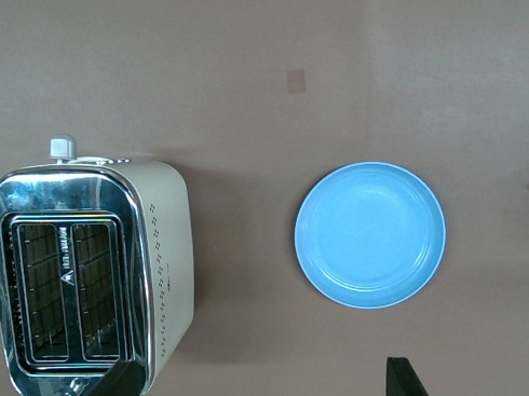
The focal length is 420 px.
<question>Find the left/right offset of the toaster at [90, 233] relative to the tips of the gripper.</question>
<answer>19.3 cm to the left.</answer>
<question>Is the blue plate at [370, 233] left or right of the robot hand?</question>
<answer>Right.</answer>
<question>How much more forward travel do the fingers need to be level with the toaster at [90, 233]?</question>
<answer>Approx. 25.6 cm.</answer>
<question>In this picture, how far from the camera is the blue plate at [370, 233]?</question>
<answer>Approx. 56.9 cm.</answer>
